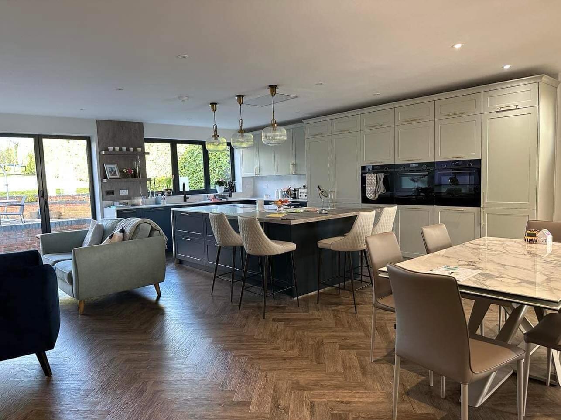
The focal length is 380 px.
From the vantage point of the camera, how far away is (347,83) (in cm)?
486

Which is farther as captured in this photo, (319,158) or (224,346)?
(319,158)

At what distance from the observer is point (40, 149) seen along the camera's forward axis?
6645mm

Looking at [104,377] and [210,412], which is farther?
[104,377]

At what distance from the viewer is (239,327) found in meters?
3.50

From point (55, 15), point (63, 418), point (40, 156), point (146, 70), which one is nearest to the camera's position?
point (63, 418)

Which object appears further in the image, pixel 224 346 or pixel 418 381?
pixel 224 346

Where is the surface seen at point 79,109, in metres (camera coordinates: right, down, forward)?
(-3.19, -1.59, 6.01)

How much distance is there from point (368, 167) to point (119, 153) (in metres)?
4.60

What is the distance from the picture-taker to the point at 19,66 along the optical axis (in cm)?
373

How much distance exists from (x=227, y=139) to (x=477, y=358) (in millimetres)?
7939

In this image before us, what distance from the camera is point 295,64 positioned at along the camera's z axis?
13.0ft

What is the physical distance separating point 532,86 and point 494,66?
2.04 feet

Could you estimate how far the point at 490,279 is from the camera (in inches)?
75.8

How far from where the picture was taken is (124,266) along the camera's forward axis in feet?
13.6

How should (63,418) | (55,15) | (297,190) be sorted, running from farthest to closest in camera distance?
1. (297,190)
2. (55,15)
3. (63,418)

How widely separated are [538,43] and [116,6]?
366 centimetres

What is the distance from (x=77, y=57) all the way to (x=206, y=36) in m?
1.33

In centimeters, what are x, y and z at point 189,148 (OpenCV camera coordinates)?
(-202, -139, 848)

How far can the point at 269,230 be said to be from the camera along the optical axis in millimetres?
4391

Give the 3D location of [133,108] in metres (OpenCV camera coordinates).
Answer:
(-2.36, -1.63, 6.09)

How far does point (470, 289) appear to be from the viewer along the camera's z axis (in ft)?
6.04

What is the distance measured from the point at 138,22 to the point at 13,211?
5.19 meters
